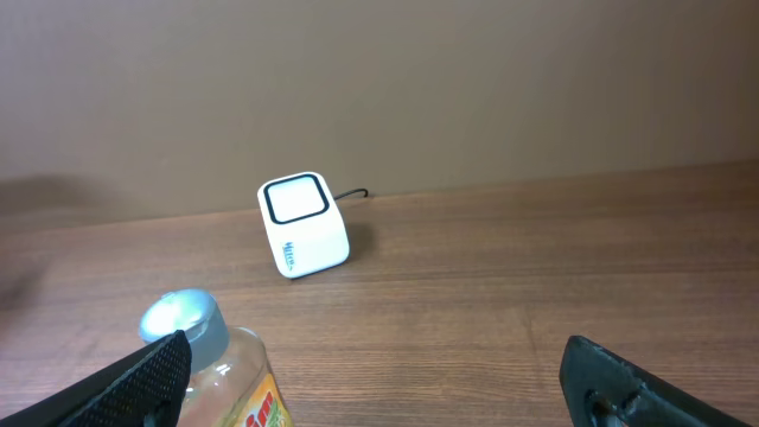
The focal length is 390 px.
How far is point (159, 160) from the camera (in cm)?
65.2
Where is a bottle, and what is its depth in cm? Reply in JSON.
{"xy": [233, 397], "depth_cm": 16.9}
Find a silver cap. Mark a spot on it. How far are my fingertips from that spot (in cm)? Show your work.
Where the fingertips would meet: pixel (374, 353), depth ≈ 9.5 cm
Silver cap: pixel (185, 310), depth ≈ 16.0 cm
Forward = object depth - fingertip depth = 16.0 - 9.5 = 6.5 cm
Right of the fingertips ≈ -7.9 cm
Down from the fingertips ≈ 0.6 cm
Straight-line distance = sqrt(forward^2 + right^2 + down^2) = sqrt(6.5^2 + (-7.9)^2 + 0.6^2) = 10.2 cm
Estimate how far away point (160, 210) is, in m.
0.70
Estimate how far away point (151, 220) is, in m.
0.70
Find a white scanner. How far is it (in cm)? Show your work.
Position in the image: (304, 224)
Edge pixels: (267, 233), (339, 213)
Span in the image = sqrt((339 - 267)^2 + (233 - 213)^2) = 75 px
Real span ≈ 8.9 cm
Depth = focal length * real span / span in the image = 390 * 8.9 / 75 = 46.3 cm
